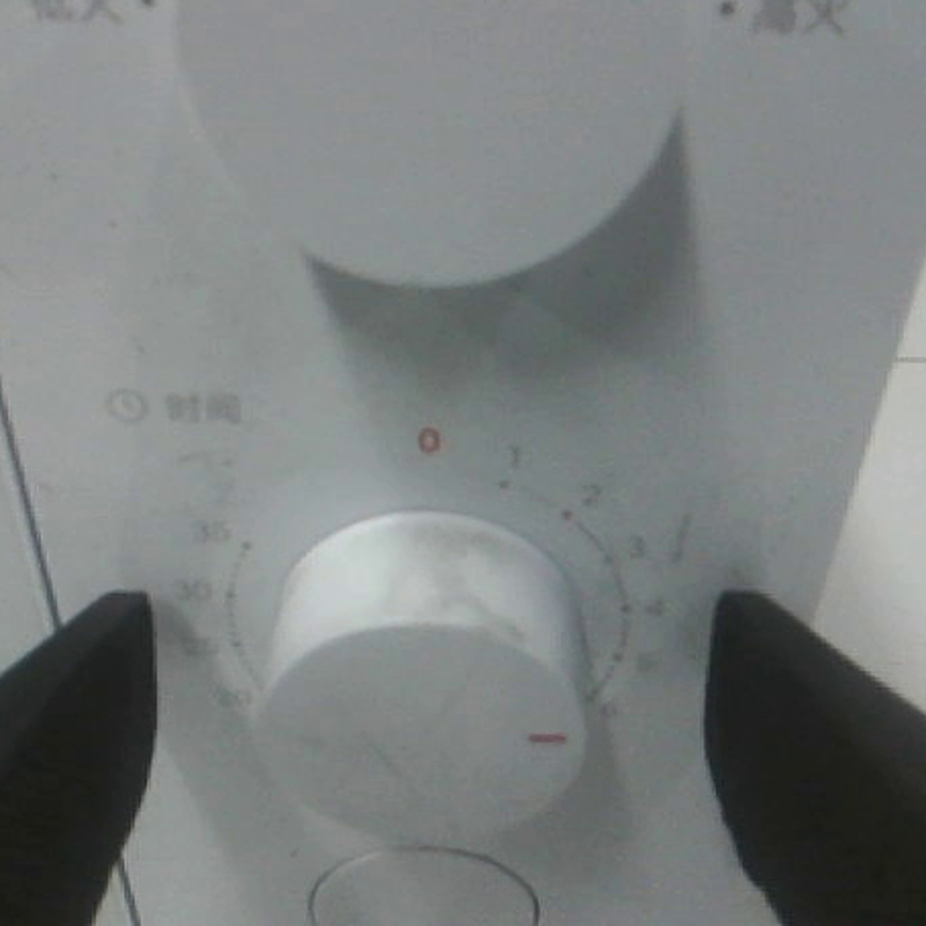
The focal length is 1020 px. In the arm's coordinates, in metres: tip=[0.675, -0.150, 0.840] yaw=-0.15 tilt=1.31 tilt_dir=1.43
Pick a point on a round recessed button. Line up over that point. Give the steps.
Round recessed button: pixel (404, 886)
Where the gripper would land: (436, 661)
Gap right in the picture ~ -0.006 m
Gap up in the picture ~ 0.003 m
Picture right, in the arm's axes = (cos(yaw), sin(yaw)) = (cos(-0.15), sin(-0.15)) = (0.989, -0.149)
Picture up, in the arm's axes = (-sin(yaw), cos(yaw)) = (0.149, 0.989)
Move = gap right * picture right + gap up * picture up = -0.006 * (0.989, -0.149) + 0.003 * (0.149, 0.989) = (-0.005, 0.004) m
Goal = tip + move = (0.675, -0.150) + (-0.005, 0.004) = (0.670, -0.146) m
Length of the move = sqrt((-0.005)**2 + 0.004**2) = 0.006 m
Already lined up (within 0.02 m)? 0.006 < 0.02, so yes
